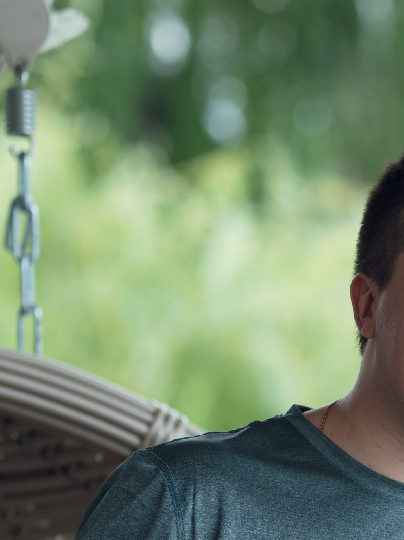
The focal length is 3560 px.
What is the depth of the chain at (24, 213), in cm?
320.0
